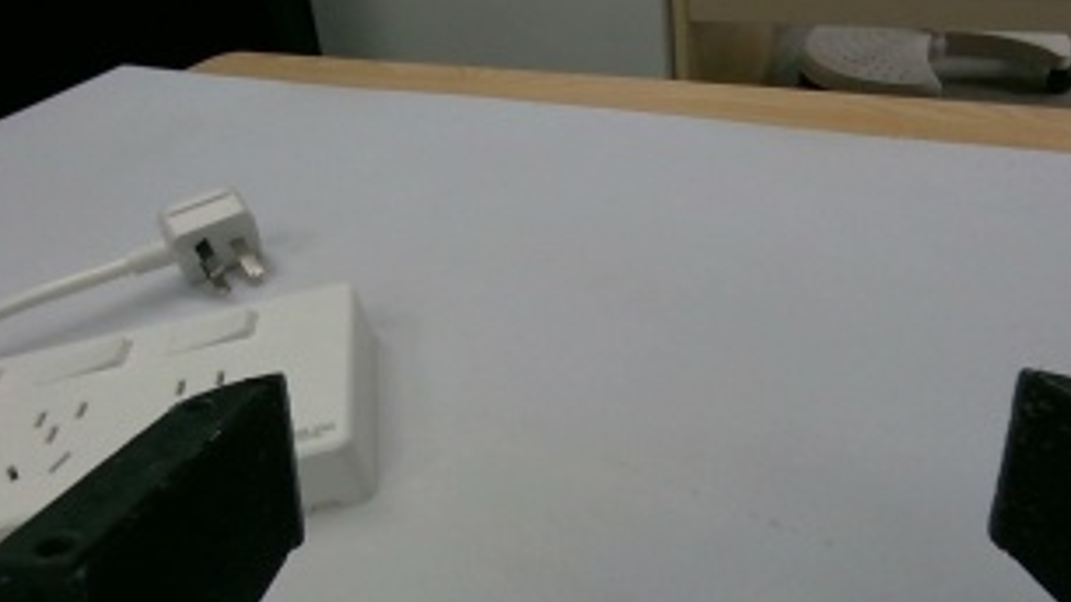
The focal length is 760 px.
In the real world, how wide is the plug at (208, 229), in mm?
About 35mm
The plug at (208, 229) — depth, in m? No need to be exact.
About 0.32m
